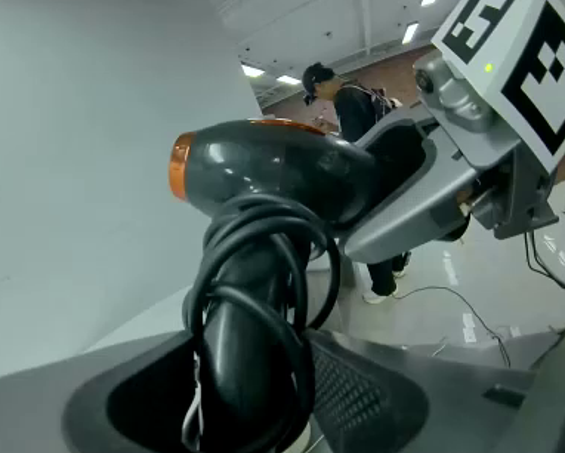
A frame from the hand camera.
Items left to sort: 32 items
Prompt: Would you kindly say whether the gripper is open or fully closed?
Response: The gripper is partly open, with its jaws apart around an object.

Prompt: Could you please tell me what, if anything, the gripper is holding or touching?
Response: The gripper appears to be holding a dark grey hair dryer with orange trim.

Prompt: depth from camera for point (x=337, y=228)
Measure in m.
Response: Approximately 0.154 m

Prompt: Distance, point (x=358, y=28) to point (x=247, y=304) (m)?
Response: Approximately 5.076 m

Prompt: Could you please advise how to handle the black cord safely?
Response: Keep it wrapped and avoid snagging it.

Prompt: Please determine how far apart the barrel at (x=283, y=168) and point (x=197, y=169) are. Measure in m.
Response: Approximately 0.049 m

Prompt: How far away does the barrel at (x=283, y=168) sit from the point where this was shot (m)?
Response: Approximately 0.119 m

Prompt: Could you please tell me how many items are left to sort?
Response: There are 32 items left to sort.

